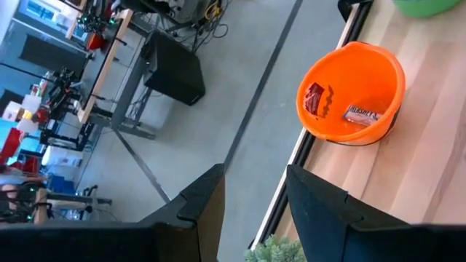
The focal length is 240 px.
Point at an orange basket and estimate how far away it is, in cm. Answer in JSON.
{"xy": [352, 94], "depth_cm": 48.0}
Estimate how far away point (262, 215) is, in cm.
155.4
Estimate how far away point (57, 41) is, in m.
3.97
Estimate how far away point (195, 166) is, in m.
2.23
